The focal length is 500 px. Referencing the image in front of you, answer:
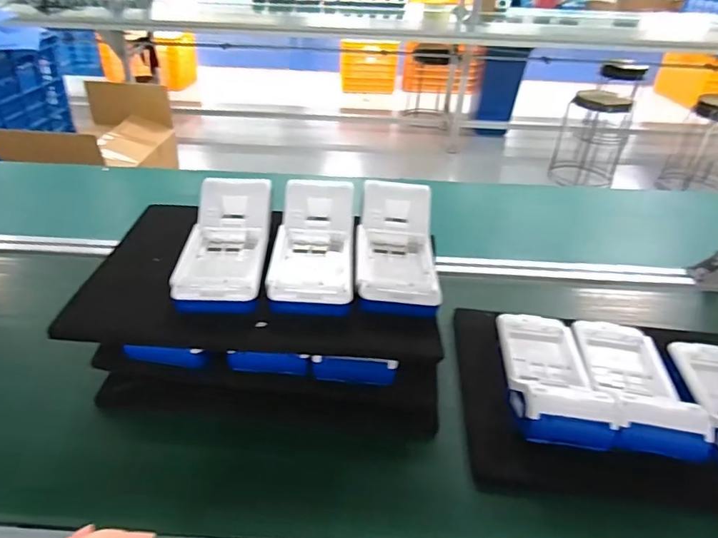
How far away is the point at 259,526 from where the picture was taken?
48.4 cm

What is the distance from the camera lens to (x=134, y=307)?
1.721 feet

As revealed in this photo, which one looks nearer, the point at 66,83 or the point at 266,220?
the point at 266,220

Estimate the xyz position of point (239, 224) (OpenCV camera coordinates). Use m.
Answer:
(-0.131, -0.049, 0.545)

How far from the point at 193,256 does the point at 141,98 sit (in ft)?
5.947

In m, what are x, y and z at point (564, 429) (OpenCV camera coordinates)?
(0.181, 0.142, 0.457)

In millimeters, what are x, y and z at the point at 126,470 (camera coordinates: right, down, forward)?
(-230, 200, 489)

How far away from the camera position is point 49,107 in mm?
1852

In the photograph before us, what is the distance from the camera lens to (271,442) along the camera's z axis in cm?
50.3

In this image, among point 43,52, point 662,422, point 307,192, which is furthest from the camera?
point 43,52

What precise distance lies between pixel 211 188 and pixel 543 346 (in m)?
0.416

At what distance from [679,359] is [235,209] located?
51.7 centimetres

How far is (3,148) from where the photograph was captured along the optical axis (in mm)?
1557

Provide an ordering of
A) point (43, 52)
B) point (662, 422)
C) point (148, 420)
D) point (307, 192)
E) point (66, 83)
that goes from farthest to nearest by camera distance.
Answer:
point (66, 83), point (43, 52), point (307, 192), point (148, 420), point (662, 422)

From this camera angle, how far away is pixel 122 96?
2059 mm

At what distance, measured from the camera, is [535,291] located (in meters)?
1.394

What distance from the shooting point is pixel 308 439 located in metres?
0.510

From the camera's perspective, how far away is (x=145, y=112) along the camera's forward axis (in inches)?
79.86

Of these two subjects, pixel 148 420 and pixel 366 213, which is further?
pixel 366 213

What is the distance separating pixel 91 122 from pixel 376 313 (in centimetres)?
215.2

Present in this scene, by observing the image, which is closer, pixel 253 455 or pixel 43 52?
pixel 253 455

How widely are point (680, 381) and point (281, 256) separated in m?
0.437

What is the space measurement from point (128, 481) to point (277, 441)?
5.89 inches
